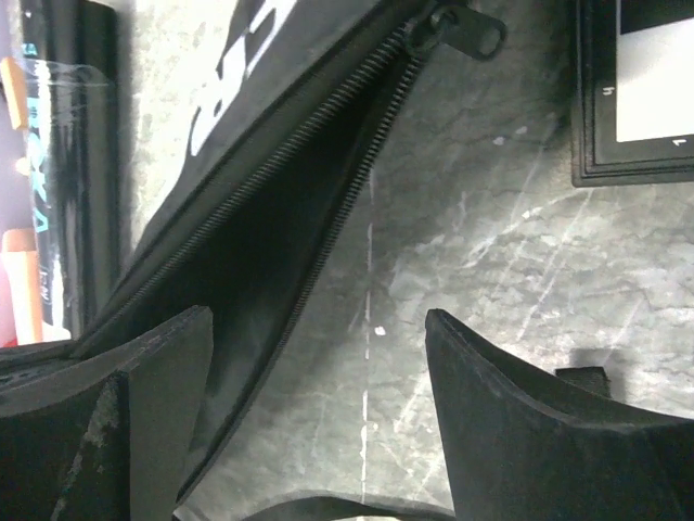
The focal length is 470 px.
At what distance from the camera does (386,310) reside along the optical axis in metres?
0.268

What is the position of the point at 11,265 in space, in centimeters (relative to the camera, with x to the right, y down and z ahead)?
(-41.7, 0.6, 56.8)

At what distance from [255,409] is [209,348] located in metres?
0.230

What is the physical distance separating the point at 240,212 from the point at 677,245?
16.4cm

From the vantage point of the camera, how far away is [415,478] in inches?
10.80

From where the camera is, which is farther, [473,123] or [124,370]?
[473,123]

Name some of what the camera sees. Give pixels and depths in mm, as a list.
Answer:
- chessboard [691, 65]: 154 mm

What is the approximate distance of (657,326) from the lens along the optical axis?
189 mm

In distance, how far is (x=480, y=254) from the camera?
229 millimetres

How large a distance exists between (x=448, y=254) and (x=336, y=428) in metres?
0.143

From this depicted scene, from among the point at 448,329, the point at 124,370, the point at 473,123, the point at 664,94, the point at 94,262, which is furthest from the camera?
the point at 94,262

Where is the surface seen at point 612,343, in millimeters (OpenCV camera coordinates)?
(112, 35, 200)

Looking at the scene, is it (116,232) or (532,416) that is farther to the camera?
(116,232)

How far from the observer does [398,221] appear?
254mm

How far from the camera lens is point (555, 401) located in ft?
0.255

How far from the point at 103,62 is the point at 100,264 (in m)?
0.172

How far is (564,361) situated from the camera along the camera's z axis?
21.4 cm

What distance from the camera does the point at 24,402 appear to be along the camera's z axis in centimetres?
7.3
